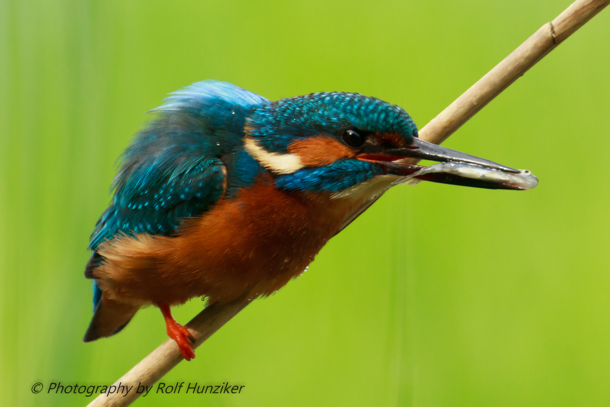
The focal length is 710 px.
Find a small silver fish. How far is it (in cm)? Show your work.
Location: (473, 177)
Edge pixels: (401, 181), (537, 181)
Span in the image = 537 - 401 = 136 px
Actual span ≈ 3.6 cm
Distance from the camera = focal length * actual span / span in the image = 710 * 3.6 / 136 = 18.8 cm
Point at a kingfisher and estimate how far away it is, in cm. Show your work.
Location: (245, 196)
Edge pixels: (86, 266), (413, 123)
Span in the image = sqrt((413 - 86)^2 + (266 - 123)^2) = 357 px
Actual span ≈ 11.5 cm
Distance from the camera = focal length * actual span / span in the image = 710 * 11.5 / 357 = 22.9 cm
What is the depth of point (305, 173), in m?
0.216
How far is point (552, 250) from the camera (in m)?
0.274
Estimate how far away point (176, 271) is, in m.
0.233
